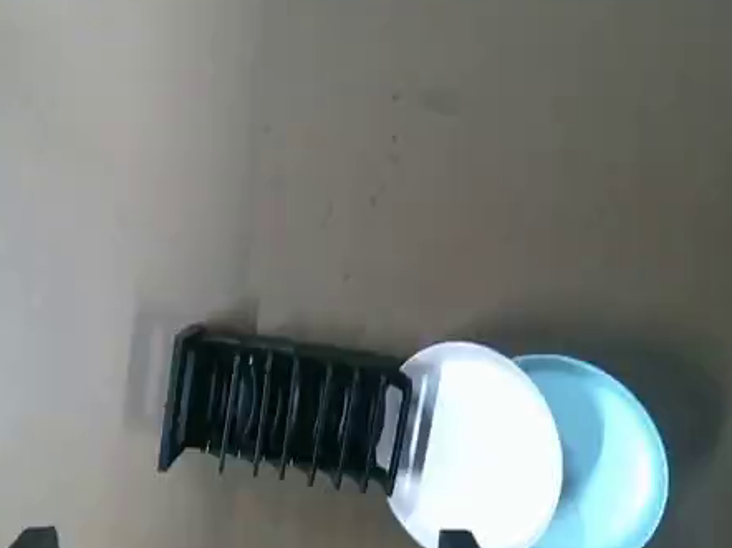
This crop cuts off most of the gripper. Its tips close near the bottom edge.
Q: Give me the range from the camera to the rack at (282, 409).
Options: 589mm | 1073mm
A: 589mm
Q: How far do I need to slide sideways to line up with the rack?
A: 1mm to the right
